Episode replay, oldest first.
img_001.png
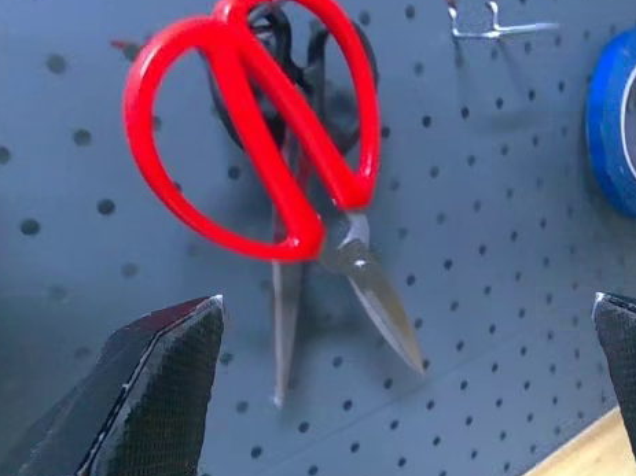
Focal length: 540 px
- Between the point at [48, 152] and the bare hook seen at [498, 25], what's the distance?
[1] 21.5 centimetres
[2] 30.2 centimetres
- [1]
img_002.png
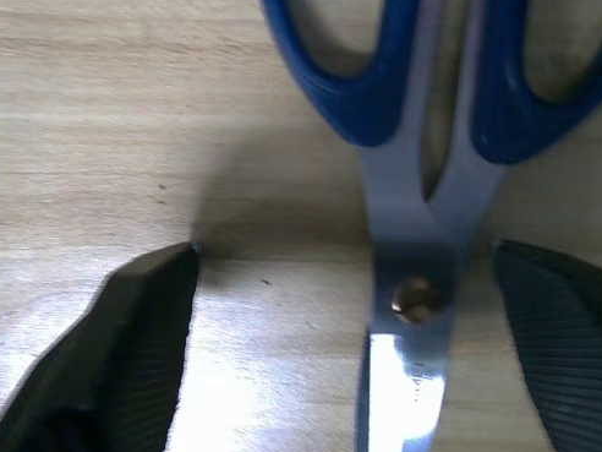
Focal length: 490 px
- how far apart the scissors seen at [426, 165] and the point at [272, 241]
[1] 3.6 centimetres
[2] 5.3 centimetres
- [1]
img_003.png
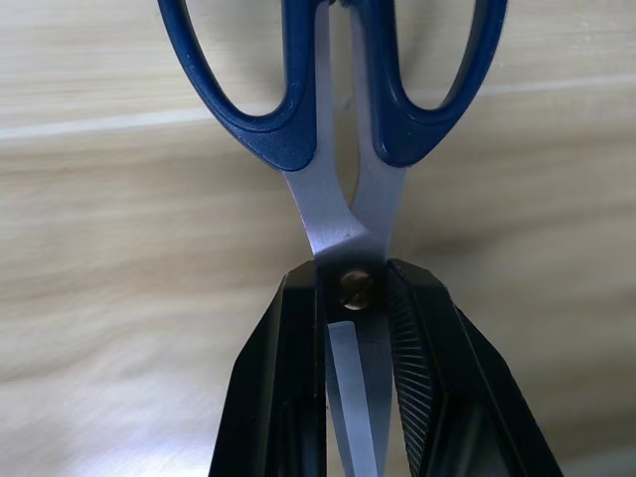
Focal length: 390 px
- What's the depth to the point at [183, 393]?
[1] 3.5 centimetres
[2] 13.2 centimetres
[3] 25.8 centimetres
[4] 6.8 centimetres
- [2]
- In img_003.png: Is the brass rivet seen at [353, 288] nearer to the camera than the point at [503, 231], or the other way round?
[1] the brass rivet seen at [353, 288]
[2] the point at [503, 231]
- [1]
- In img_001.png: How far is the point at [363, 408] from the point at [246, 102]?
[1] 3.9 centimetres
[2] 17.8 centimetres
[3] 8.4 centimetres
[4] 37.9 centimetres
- [2]
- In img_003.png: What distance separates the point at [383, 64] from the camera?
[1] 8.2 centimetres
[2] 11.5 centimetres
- [1]
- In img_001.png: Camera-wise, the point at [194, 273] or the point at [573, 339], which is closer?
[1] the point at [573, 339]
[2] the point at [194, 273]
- [2]
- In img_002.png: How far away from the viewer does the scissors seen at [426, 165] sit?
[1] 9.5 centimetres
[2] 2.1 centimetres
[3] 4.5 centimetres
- [1]
